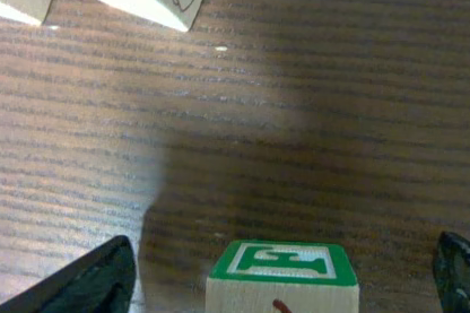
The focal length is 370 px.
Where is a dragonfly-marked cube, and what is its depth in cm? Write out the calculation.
Location: (283, 287)
Edges: (207, 289), (358, 289)
Span in pixels = 358 - 207 = 151 px
Physical span ~ 2.9 cm
Depth = focal length * physical span / span in pixels = 370 * 2.9 / 151 = 7.1 cm
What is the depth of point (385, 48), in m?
0.100
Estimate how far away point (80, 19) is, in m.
0.106
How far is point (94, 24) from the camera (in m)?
0.106
